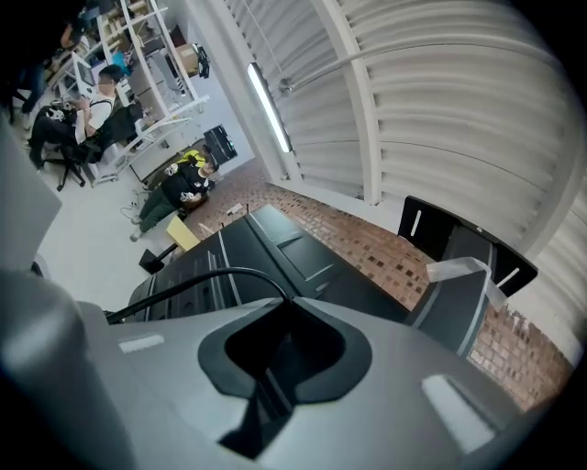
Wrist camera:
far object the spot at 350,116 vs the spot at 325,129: the spot at 325,129
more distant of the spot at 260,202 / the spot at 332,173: the spot at 260,202
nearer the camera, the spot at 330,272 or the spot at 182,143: the spot at 330,272
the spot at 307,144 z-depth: 5.9 feet
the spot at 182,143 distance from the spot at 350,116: 10.6 feet
